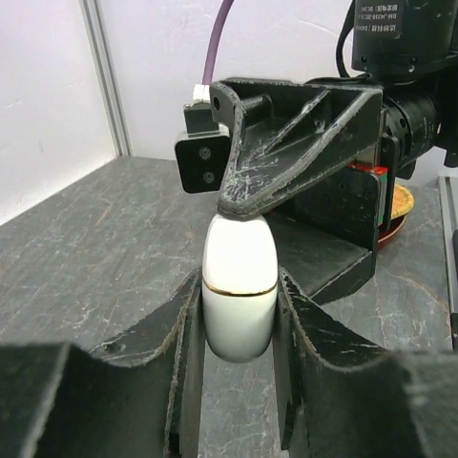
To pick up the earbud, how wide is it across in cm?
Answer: 2.1 centimetres.
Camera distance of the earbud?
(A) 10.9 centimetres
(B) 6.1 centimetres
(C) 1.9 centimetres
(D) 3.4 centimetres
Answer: (A) 10.9 centimetres
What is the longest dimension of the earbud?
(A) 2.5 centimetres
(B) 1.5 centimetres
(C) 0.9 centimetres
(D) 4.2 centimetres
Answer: (D) 4.2 centimetres
